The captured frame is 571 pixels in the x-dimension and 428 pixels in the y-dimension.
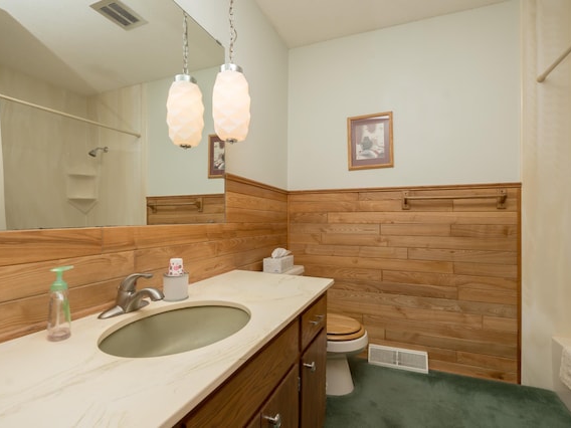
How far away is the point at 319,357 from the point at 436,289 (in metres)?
1.18

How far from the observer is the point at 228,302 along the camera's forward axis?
103 centimetres

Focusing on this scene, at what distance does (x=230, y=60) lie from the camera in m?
1.57

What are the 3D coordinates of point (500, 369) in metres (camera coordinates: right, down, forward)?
(1.44, 1.04, 1.80)

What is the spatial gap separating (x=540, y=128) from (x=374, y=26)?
4.50 ft

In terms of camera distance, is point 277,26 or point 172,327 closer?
point 172,327

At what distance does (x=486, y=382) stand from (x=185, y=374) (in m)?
2.12

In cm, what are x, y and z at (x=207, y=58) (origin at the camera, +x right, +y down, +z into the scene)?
(-40, -81, 145)

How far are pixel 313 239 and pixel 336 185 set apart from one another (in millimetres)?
498

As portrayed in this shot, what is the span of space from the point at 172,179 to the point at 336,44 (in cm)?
187

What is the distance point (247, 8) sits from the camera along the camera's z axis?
1.83 meters

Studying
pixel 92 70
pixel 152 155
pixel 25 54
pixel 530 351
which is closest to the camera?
pixel 25 54

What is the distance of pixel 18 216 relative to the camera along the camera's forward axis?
76cm

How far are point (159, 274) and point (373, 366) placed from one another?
1.66 m

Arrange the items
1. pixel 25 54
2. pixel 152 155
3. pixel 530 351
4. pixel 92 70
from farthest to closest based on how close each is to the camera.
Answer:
pixel 530 351 > pixel 152 155 > pixel 92 70 > pixel 25 54

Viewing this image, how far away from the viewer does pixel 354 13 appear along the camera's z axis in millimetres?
2013

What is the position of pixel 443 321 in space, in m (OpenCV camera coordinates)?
(1.14, 0.77, 1.93)

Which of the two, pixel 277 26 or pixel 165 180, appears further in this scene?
pixel 277 26

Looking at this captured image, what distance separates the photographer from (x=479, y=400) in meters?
1.61

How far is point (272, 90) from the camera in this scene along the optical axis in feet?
7.12

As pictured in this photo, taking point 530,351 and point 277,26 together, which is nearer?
point 530,351

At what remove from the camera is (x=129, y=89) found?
3.59 feet

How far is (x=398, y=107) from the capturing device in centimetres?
209
